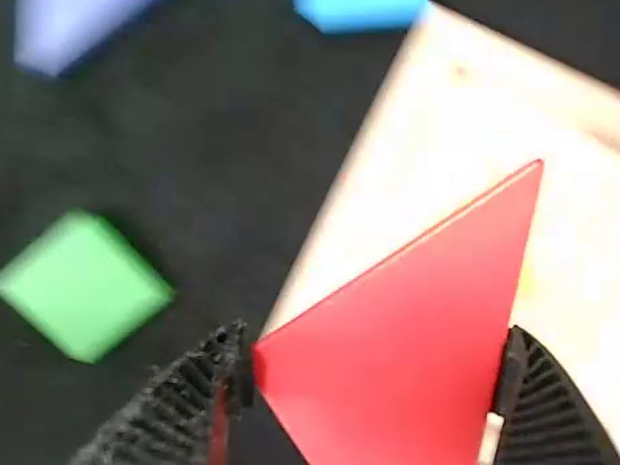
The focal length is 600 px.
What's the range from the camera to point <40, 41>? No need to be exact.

18 centimetres

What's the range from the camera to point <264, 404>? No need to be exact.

21 centimetres

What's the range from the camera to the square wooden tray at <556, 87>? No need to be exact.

17 centimetres

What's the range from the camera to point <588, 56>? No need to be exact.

17 centimetres

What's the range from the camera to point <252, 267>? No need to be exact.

20 centimetres

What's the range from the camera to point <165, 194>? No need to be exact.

19 centimetres

